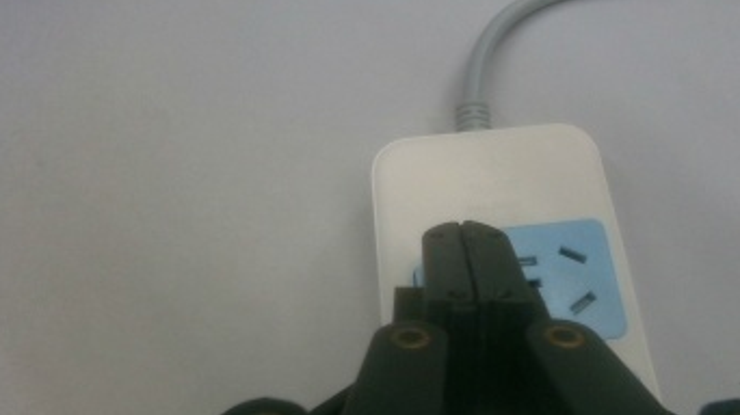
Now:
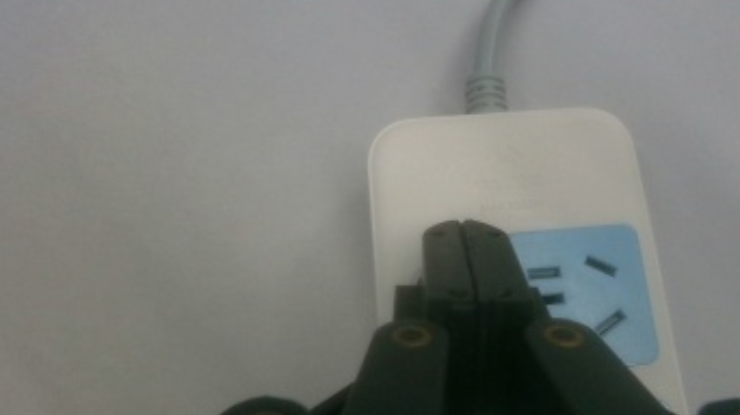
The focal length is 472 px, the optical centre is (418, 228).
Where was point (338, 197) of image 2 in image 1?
[347, 209]
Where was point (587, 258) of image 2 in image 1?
[560, 248]
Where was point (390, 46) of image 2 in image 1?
[391, 80]
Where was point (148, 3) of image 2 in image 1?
[185, 51]
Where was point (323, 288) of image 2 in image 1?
[334, 288]
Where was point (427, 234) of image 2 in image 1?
[426, 236]
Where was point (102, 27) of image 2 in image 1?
[147, 71]
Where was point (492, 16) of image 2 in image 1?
[477, 51]
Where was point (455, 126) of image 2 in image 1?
[445, 141]
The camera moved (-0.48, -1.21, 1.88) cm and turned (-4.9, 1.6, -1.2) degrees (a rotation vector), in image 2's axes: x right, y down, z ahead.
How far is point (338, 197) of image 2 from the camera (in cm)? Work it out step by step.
Match in image 1: (347, 209)
Lens distortion: small
Corrected for the turn = (347, 209) rotated by (4.9, -1.6, 1.2) degrees = (334, 167)
Parallax in y = 167 - 197 = -30 px
Pixels from centre = 167 - 228 = -61 px
Depth = (focal length * move down - pixels from centre * move ahead) / parallax = (472 * (-1.21) - (-61) * 1.88) / (-30) = (-571.12 - (-114.68)) / (-30) = -456.44 / (-30) = 15.2 cm
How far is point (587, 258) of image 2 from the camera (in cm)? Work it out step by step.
Match in image 1: (560, 248)
Lens distortion: small
Corrected for the turn = (560, 248) rotated by (4.9, -1.6, 1.2) degrees = (546, 210)
Parallax in y = 210 - 258 = -48 px
Pixels from centre = 210 - 228 = -18 px
Depth = (focal length * move down - pixels from centre * move ahead) / parallax = (472 * (-1.21) - (-18) * 1.88) / (-48) = (-571.12 - (-33.84)) / (-48) = -537.28 / (-48) = 11.2 cm
